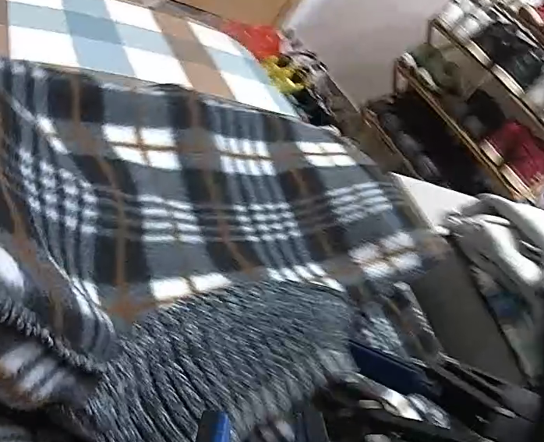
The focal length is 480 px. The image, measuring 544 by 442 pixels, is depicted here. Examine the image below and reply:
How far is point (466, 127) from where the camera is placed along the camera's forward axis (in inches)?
54.89

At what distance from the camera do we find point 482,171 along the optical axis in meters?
1.406

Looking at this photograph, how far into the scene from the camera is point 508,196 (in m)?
1.295

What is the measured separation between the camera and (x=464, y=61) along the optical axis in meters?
1.405

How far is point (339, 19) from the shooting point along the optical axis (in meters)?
1.998

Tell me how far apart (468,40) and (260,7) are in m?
1.101

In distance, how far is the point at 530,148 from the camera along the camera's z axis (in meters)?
1.247

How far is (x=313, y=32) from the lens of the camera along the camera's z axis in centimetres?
209.7

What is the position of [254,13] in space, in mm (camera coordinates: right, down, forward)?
(-75, -980, 2121)

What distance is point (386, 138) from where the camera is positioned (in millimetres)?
1621

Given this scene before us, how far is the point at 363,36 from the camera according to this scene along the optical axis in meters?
1.902

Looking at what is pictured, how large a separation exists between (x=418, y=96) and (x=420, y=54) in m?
0.148

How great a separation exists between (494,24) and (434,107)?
35.3 centimetres

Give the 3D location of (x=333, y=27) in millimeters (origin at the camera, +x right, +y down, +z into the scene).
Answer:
(272, -865, 2013)

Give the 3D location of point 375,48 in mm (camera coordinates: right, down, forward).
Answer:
(415, -713, 1857)
